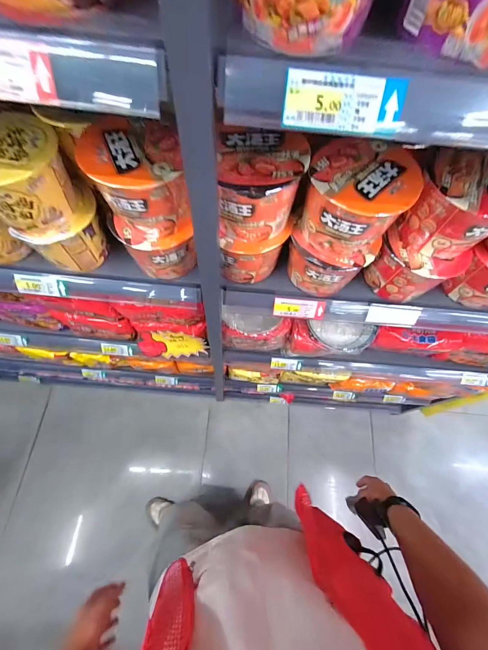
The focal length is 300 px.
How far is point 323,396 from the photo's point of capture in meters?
1.46

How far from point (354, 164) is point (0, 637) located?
2.02m

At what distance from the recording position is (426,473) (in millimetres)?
1418

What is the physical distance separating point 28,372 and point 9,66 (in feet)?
4.69

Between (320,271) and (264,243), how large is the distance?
9.7 cm

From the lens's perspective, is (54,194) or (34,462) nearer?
(54,194)

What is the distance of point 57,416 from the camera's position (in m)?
1.46

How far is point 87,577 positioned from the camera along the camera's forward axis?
133.7 centimetres

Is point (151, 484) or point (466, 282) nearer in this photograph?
point (466, 282)

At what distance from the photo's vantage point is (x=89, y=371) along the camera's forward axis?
3.870 ft

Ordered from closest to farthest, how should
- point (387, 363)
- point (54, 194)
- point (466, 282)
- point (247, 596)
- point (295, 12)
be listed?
point (295, 12), point (247, 596), point (54, 194), point (466, 282), point (387, 363)

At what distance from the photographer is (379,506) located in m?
0.54

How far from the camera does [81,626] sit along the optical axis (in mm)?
470

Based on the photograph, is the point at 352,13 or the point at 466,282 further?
the point at 466,282

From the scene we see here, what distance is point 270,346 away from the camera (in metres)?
0.80

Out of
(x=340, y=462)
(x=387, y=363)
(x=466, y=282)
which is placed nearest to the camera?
(x=466, y=282)

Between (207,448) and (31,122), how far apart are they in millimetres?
1353

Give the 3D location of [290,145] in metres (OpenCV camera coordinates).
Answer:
(0.061, -0.234, 0.392)

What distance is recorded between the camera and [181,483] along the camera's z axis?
1422 mm

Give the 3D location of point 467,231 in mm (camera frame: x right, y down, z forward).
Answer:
(301, -126, 400)

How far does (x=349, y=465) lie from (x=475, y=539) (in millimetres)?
657

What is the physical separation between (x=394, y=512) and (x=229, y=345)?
1.669 feet

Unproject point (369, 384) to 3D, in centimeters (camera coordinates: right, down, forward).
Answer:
(46.5, 22.2, 109.4)
